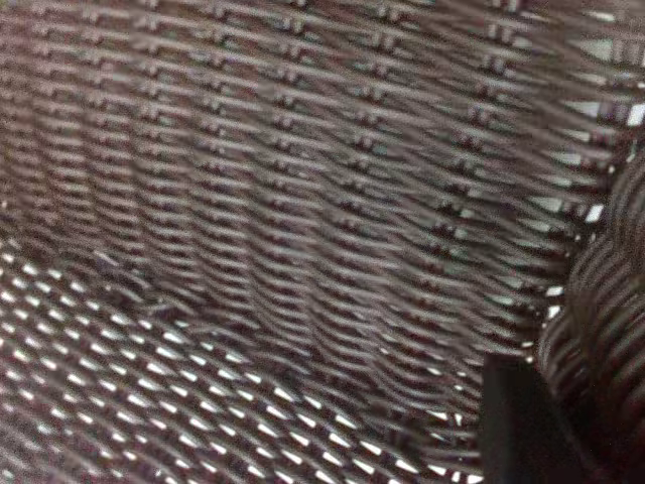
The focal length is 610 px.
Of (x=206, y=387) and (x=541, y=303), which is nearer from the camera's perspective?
(x=541, y=303)

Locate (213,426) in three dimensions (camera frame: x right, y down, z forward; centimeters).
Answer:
(-3.1, 5.4, 18.6)

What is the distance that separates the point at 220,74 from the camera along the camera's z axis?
0.587 ft

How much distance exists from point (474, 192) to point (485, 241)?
0.013m

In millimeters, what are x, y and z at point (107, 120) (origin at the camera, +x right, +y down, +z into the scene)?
(-68, -41, 199)

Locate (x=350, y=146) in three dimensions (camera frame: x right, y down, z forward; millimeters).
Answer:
(9, -28, 168)

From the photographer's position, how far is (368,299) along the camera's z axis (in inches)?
7.05

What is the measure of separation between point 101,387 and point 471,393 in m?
0.116

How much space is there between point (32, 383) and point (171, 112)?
100mm

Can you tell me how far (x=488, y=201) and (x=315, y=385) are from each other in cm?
7.8

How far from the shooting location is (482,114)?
6.05 inches

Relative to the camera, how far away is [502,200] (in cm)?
15.7

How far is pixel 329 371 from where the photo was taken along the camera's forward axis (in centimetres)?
19.2

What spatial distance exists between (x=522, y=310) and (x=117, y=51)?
14.1 cm

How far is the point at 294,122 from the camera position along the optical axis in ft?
0.569

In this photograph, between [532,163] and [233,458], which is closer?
[532,163]

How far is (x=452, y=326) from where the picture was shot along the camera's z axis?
171 millimetres

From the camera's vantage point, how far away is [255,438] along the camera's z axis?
0.183 metres

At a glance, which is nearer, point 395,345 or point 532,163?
point 532,163

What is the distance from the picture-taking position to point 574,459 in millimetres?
89

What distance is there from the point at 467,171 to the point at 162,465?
0.398 feet
